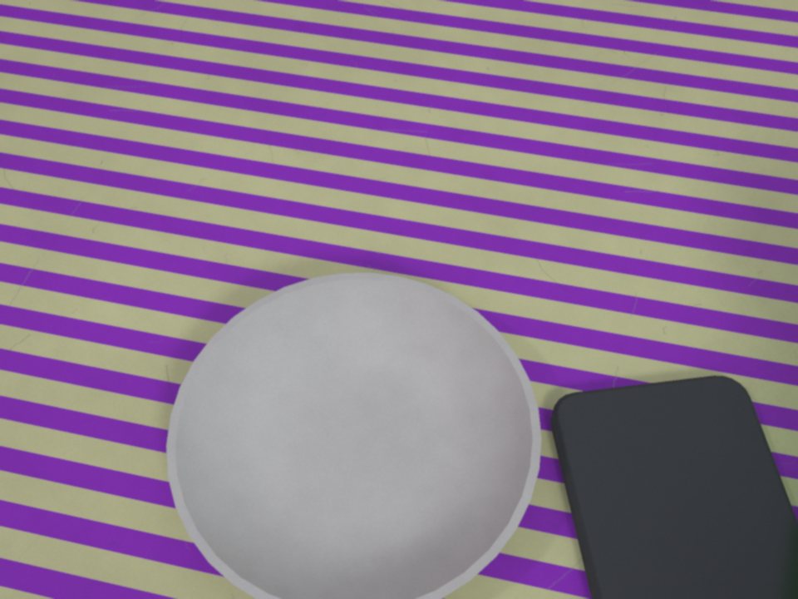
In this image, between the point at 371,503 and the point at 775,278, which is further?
the point at 775,278

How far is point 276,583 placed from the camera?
0.27m

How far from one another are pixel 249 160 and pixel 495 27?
0.14 meters

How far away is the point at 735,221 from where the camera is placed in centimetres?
36.9

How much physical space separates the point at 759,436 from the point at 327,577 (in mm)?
159

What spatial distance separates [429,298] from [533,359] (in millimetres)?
48

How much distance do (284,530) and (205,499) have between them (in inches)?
1.14

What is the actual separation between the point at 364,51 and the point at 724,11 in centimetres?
18.5

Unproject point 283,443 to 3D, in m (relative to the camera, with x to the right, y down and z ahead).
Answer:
(-0.042, 0.052, 0.314)

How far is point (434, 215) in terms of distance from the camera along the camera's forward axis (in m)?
0.37

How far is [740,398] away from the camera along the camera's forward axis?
0.32m

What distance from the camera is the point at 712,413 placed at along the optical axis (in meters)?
0.31

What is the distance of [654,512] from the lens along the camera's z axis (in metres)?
0.29

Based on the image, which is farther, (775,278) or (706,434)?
(775,278)

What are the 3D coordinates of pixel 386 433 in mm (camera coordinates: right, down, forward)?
(-5, 49, 315)

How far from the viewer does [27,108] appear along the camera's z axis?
41.1 centimetres

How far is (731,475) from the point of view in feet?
0.99

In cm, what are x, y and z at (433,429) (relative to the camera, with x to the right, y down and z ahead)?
(1.3, 4.7, 31.6)

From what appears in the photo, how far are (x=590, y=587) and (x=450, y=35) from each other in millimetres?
274

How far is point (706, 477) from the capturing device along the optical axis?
0.30 m

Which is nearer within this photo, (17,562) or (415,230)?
(17,562)
